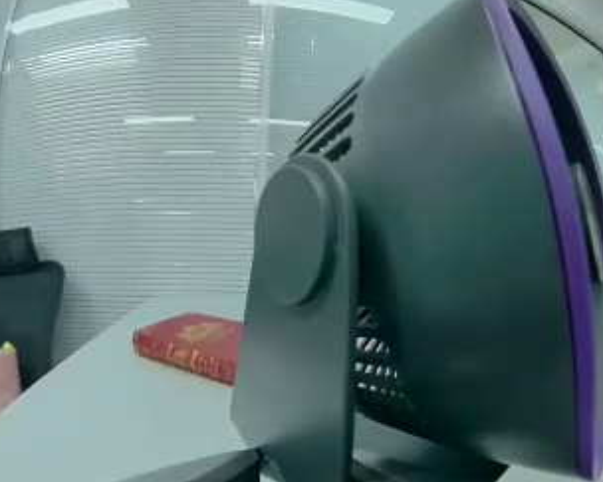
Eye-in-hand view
Q: how far away is pixel <169, 264> from the camera in this shot
A: 40.7 in from the camera.
Q: the depth at pixel <191, 221>?
A: The camera is 41.0 in from pixel <191, 221>.
Q: For this image, is the camera closer to pixel <24, 419> or not, when compared with pixel <231, 338>? Write 1 for yes and 0 for no.
A: 1
Q: Which is at less depth: pixel <199, 100> or pixel <135, 407>?
A: Pixel <135, 407>, it seems.
Q: How much distance separates the camera from pixel <488, 143>?
A: That's 2.4 in.
